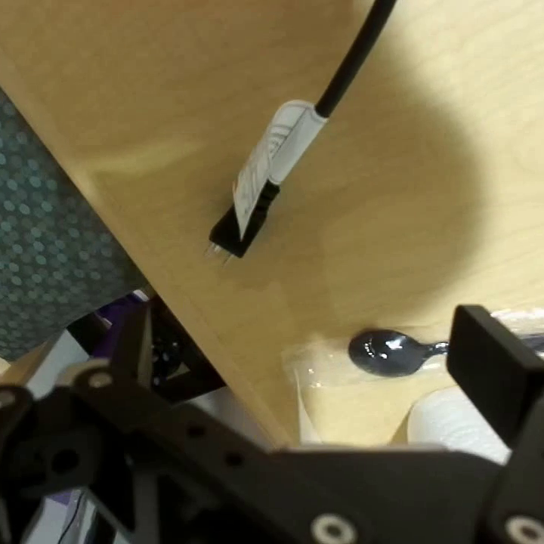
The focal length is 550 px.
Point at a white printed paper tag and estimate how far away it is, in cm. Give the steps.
Position in the image: (251, 180)
Opposite edges: (236, 213), (298, 100)
Span in the image = √((298 - 236)² + (213 - 100)²) = 129 px
Physical span ≈ 7.2 cm
Depth = focal length × physical span / span in the image = 550 × 7.2 / 129 = 30.7 cm
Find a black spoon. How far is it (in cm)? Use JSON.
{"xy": [386, 352], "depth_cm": 34.2}
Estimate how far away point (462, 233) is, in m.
0.307
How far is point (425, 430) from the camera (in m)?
0.353
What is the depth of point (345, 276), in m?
0.331
